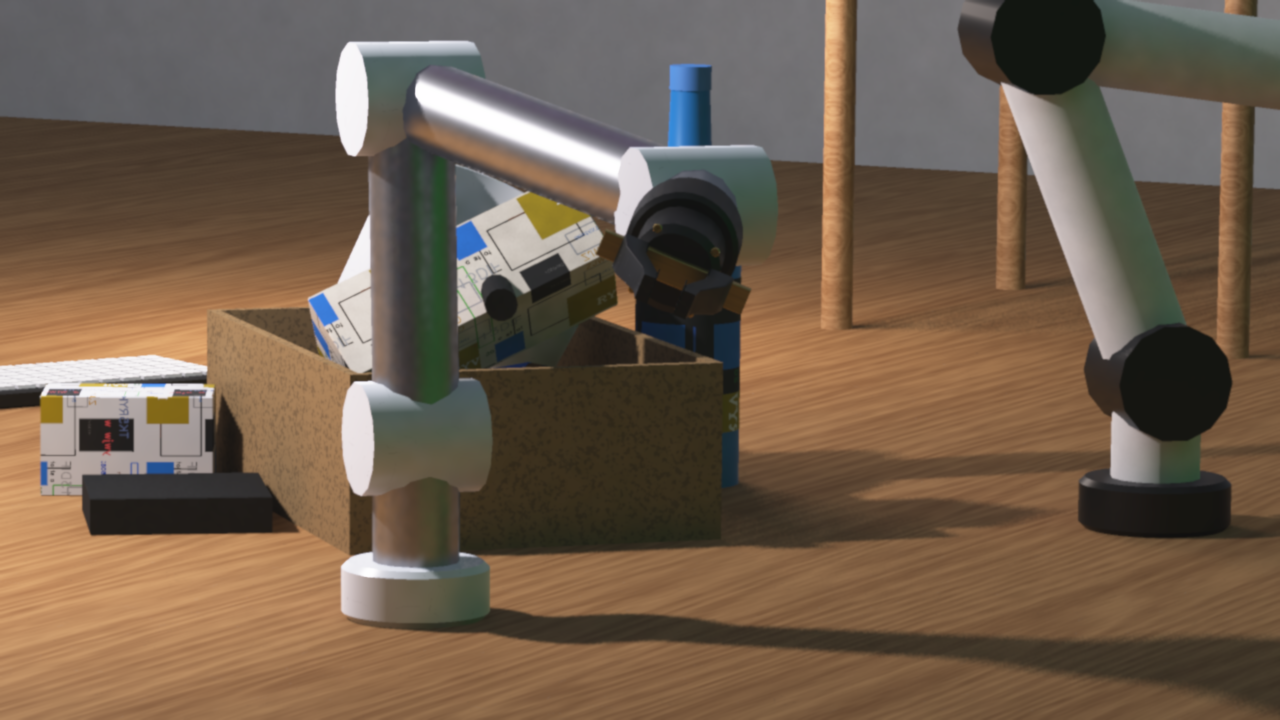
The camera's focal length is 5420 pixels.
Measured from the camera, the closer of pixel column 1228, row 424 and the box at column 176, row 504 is the box at column 176, row 504.
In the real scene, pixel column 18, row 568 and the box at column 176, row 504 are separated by 0.17m, point to point.
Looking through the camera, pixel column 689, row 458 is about 3.64m away.
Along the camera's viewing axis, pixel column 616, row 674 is 3.15m out.
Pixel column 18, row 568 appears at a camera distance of 3.50m.
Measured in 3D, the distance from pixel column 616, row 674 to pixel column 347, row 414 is 0.29m.
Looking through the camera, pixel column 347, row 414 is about 3.33m away.
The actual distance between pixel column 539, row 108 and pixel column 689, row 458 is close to 0.49m.
